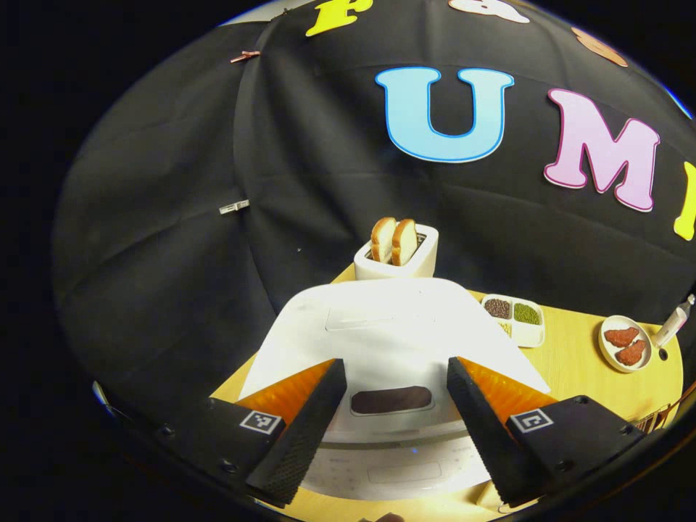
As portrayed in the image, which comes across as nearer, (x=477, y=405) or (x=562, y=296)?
(x=477, y=405)

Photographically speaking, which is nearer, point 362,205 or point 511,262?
point 511,262

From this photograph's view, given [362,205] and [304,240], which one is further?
[304,240]

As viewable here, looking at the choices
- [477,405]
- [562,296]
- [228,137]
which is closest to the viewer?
[477,405]

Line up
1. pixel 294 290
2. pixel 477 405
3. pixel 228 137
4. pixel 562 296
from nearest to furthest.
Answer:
pixel 477 405
pixel 562 296
pixel 228 137
pixel 294 290

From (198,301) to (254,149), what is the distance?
60.6cm

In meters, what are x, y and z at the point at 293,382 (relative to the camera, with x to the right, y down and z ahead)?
(-0.037, 0.084, 0.123)

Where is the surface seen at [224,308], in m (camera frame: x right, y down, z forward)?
(-0.479, 0.196, 0.778)

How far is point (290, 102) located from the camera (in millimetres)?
537

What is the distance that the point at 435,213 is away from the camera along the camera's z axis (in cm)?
54.3

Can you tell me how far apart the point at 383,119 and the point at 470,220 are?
371mm

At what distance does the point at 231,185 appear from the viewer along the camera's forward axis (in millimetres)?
701

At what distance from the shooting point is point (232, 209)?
0.719 metres

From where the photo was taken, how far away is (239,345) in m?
0.843

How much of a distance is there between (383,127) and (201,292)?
0.805 m

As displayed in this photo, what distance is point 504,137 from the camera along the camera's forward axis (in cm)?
35.9

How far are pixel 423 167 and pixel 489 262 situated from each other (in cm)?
32.7

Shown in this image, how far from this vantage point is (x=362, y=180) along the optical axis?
59.6 cm

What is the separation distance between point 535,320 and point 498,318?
100 millimetres

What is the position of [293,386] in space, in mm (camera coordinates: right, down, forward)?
(-36, 84, 118)

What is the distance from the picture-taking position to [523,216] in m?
0.422

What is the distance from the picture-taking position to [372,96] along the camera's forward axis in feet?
1.515

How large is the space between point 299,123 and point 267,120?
0.141m
